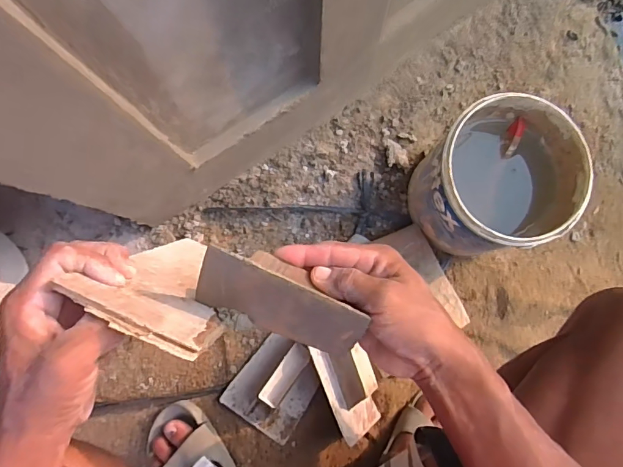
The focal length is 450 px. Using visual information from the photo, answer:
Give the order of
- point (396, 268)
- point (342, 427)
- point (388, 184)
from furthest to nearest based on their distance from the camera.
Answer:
point (388, 184), point (342, 427), point (396, 268)

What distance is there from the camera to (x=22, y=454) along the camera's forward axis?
0.908 ft

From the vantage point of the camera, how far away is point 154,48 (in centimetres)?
31.9

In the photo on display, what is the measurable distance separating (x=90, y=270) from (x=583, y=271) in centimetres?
72.9

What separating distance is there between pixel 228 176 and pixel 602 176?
621 mm

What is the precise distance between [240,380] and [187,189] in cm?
26.3

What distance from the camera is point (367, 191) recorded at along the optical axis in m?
0.668

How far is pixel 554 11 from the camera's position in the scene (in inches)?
26.98

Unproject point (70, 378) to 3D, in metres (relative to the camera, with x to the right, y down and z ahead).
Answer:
(-0.136, 0.083, 0.268)

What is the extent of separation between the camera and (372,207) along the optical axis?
680 mm

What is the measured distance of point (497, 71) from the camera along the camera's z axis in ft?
2.268

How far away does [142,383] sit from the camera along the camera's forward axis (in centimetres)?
62.9

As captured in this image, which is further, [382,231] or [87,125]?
[382,231]

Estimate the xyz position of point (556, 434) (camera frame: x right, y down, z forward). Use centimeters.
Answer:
(20.6, 16.9, 35.9)

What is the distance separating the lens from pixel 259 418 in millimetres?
601

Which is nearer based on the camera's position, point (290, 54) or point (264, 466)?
point (290, 54)

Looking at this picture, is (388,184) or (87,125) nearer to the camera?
(87,125)

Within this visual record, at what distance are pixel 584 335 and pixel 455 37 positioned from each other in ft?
1.645

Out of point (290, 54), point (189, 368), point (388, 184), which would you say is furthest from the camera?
point (388, 184)

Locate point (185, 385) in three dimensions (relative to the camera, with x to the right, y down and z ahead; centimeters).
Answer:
(-16.9, 20.6, 62.4)

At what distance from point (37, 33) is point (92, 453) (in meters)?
0.349

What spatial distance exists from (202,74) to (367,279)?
0.742 ft

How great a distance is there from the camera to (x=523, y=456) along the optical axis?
0.989 feet
